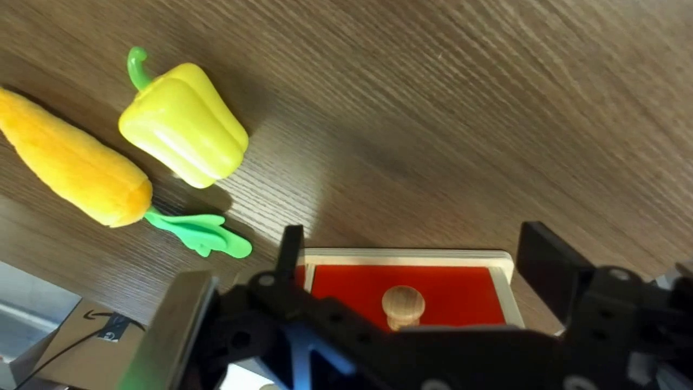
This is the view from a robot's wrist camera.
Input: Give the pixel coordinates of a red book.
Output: No red book in view, so I can't say.
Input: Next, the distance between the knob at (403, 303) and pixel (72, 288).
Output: The distance is about 290 mm.
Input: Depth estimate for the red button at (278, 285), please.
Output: I can't tell, because I don't see any red button.
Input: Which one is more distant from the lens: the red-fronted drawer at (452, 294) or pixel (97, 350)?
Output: That's pixel (97, 350).
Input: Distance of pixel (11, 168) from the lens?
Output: It's 268 mm away.
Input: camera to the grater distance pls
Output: I can't answer that: there isn't a grater in the photo.
